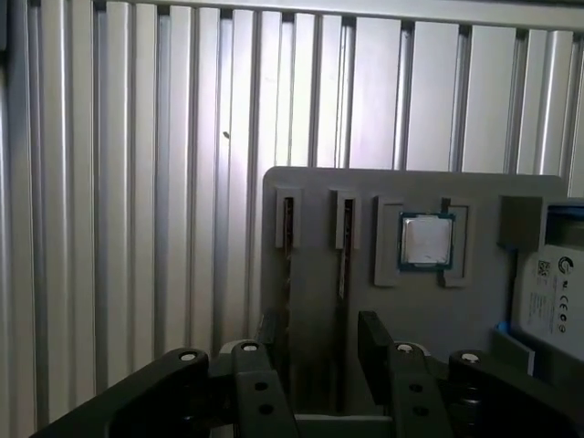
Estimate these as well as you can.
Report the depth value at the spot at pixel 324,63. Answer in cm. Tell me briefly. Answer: The camera sees the spot at pixel 324,63 at a depth of 23.6 cm.
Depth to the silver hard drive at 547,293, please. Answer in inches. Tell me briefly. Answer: The distance from the camera to the silver hard drive at 547,293 is 8.4 in.
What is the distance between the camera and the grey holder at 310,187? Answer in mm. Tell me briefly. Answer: Looking through the camera, the grey holder at 310,187 is about 233 mm away.
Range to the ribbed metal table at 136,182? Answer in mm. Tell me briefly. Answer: The ribbed metal table at 136,182 lies at roughly 237 mm from the camera.
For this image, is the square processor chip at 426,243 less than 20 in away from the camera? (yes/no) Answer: yes
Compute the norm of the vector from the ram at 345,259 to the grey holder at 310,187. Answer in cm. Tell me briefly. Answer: The straight-line distance between the ram at 345,259 and the grey holder at 310,187 is 5.2 cm.
